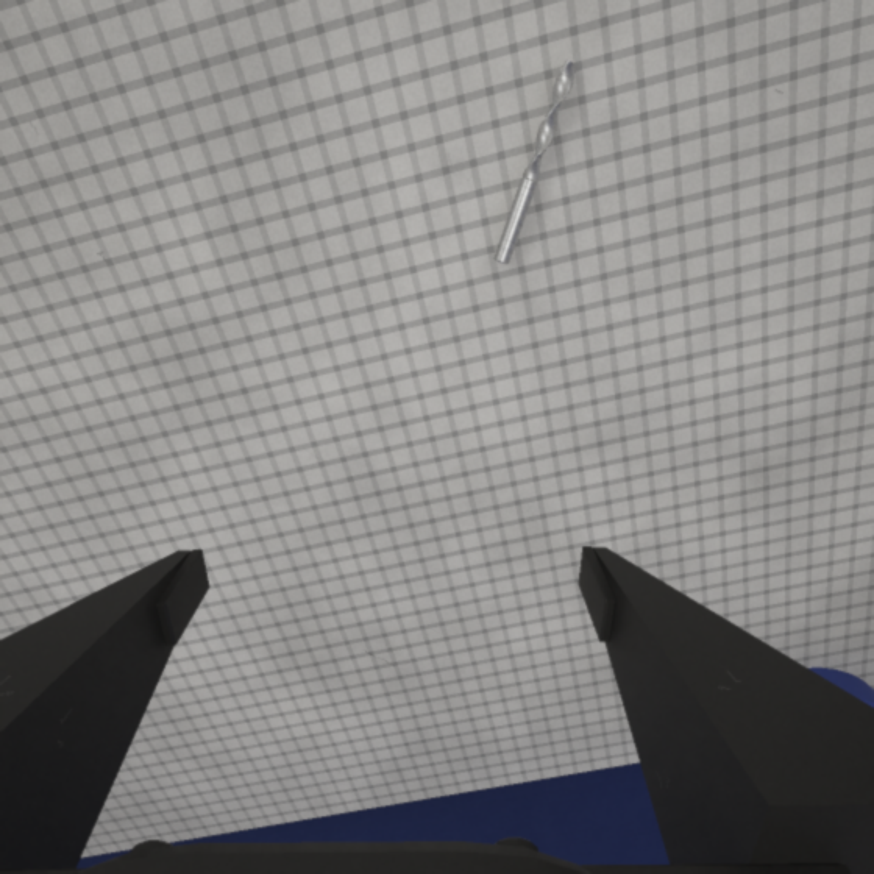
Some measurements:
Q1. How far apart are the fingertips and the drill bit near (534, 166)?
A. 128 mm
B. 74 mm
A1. A.

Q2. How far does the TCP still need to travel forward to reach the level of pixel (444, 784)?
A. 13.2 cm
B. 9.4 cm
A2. B.

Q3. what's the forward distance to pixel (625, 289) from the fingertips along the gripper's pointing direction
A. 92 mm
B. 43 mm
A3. A.

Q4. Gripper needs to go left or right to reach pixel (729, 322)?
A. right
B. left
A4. A.

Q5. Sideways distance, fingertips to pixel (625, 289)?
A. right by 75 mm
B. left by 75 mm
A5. A.

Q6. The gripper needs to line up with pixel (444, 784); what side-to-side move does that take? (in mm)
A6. right by 14 mm

